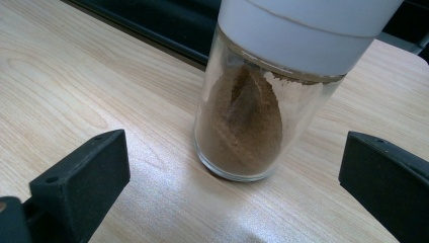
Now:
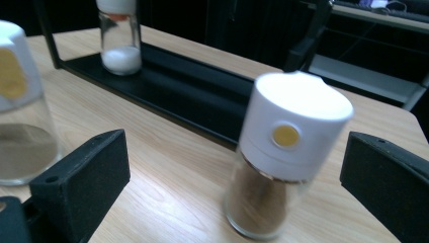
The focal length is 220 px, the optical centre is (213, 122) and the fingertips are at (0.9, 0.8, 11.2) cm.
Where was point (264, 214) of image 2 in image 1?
[251, 147]
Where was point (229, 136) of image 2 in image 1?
[206, 54]
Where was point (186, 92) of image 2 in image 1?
[158, 5]
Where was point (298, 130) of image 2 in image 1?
out of view
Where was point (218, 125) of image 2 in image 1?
[195, 43]
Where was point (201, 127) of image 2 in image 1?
[174, 42]
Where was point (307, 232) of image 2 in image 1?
[302, 175]
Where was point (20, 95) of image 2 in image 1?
out of view
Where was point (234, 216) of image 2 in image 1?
[205, 151]
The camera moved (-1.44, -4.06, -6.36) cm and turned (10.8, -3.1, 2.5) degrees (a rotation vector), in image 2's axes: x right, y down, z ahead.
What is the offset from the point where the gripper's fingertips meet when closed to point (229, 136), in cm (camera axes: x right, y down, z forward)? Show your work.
Match in image 1: (206, 54)
Lens distortion: small
With the camera's turn undone = (206, 54) rotated by (-10.8, 3.1, -2.5) degrees = (216, 98)
Parallax in y = 98 − 136 = -38 px
Pixels from centre = 98 − 122 = -24 px
Depth = (focal length × move down − pixels from centre × move ahead) ÷ parallax = (220 × (-4.06) − (-24) × (-6.36)) ÷ (-38) = (-893.2 − 152.64) ÷ (-38) = -1045.84 ÷ (-38) = 27.5 cm
Right of the camera = (x − centre x) × depth ÷ focal length = (229 − 213) × 27.5 ÷ 220 = 2.0 cm
Down from the camera = (y − centre y) × depth ÷ focal length = (136 − 122) × 27.5 ÷ 220 = 1.8 cm
Offset = (right, down, depth) − fingertips = (2.0, 1.8, 27.5) − (0.9, 0.8, 11.2) = (1.1, 1.0, 16.3) cm
Between the fingers? no
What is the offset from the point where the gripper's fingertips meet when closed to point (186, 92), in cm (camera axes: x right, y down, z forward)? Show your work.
Match in image 1: (158, 5)
Lens distortion: small
With the camera's turn undone = (158, 5) rotated by (-10.8, 3.1, -2.5) degrees = (170, 57)
Parallax in y = 57 − 92 = -35 px
Pixels from centre = 57 − 122 = -65 px
Depth = (focal length × move down − pixels from centre × move ahead) ÷ parallax = (220 × (-4.06) − (-65) × (-6.36)) ÷ (-35) = (-893.2 − 413.4) ÷ (-35) = -1306.6 ÷ (-35) = 37.3 cm
Right of the camera = (x − centre x) × depth ÷ focal length = (186 − 213) × 37.3 ÷ 220 = -4.6 cm
Down from the camera = (y − centre y) × depth ÷ focal length = (92 − 122) × 37.3 ÷ 220 = -5.1 cm
Offset = (right, down, depth) − fingertips = (-4.6, -5.1, 37.3) − (0.9, 0.8, 11.2) = (-5.5, -5.9, 26.1) cm
Between the fingers? no
